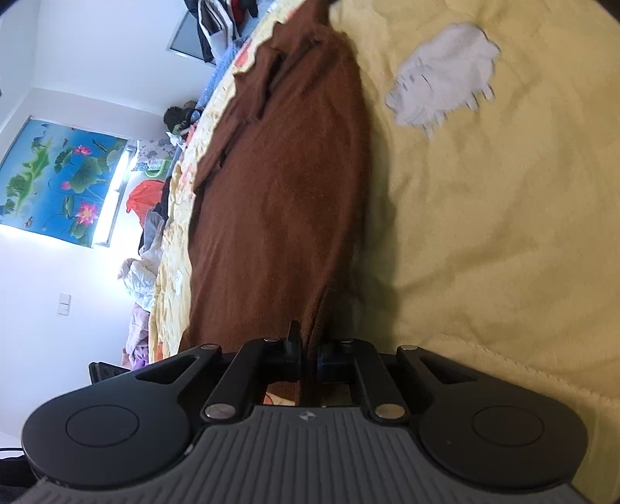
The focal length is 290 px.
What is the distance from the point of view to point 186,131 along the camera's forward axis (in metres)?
1.050

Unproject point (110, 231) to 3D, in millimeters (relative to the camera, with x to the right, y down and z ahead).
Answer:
(-1710, -257, 2109)

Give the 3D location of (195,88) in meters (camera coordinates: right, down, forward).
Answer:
(-1.152, -1.795, 2.484)

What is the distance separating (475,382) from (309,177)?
0.520 feet

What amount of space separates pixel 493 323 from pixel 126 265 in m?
1.165

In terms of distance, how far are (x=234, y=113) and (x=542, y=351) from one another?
50.3cm

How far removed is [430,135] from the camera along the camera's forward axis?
11.7 centimetres

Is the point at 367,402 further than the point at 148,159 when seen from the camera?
No

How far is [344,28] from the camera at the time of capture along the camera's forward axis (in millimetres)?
202

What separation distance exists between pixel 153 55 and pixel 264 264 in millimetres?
3016

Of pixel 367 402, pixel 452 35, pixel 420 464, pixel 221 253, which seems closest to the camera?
pixel 420 464

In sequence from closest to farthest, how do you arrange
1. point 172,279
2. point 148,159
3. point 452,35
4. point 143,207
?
point 452,35, point 172,279, point 143,207, point 148,159

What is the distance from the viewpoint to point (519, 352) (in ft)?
0.238

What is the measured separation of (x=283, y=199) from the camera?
8.17 inches

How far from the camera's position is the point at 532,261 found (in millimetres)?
74

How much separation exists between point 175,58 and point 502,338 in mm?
3103

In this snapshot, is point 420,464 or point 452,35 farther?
point 452,35

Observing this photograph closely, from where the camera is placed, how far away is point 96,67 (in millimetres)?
1875

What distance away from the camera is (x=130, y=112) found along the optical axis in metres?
2.486

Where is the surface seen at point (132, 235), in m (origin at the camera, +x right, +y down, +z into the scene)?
(-1.522, -0.224, 2.206)

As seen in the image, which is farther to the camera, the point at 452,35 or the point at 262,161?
the point at 262,161

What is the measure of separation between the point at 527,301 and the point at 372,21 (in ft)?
0.743

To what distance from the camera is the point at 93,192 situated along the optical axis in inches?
82.04
